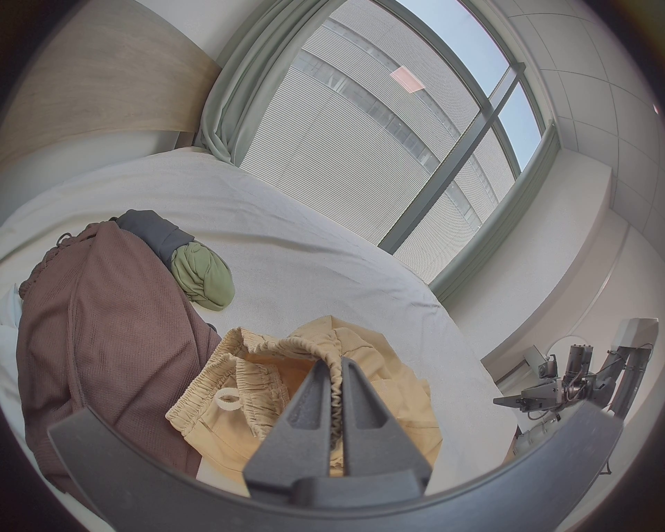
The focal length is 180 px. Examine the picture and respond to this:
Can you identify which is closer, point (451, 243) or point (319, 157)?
point (319, 157)

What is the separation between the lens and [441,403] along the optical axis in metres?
0.364

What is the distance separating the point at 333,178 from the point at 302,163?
0.235 meters

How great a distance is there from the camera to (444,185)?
3.973 feet

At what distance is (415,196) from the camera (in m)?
1.377

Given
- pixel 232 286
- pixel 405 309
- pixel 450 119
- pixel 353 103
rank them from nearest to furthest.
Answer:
pixel 232 286 → pixel 405 309 → pixel 353 103 → pixel 450 119

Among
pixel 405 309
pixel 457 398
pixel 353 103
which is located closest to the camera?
pixel 457 398

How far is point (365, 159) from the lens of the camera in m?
1.147

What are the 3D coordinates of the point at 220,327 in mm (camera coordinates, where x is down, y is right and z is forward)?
(94, -172, 241)

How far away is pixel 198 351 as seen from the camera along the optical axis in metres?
0.180

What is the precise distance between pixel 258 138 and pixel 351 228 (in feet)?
3.083

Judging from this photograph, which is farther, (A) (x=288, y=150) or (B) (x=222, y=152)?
(A) (x=288, y=150)

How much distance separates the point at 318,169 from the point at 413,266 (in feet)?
4.003

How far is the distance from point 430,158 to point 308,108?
3.266ft

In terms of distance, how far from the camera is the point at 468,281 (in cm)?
169.2

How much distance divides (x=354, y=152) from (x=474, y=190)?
1179 millimetres

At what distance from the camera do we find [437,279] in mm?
1702

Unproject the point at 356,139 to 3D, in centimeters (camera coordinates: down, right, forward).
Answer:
(-85.5, 16.7, 105.3)

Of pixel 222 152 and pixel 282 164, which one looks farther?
pixel 282 164

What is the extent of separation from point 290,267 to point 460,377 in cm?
72.6

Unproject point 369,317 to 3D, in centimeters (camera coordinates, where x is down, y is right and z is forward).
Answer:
(14.9, 10.7, 50.5)

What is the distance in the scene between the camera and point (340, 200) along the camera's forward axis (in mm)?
1293

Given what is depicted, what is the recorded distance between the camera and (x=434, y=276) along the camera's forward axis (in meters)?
1.794
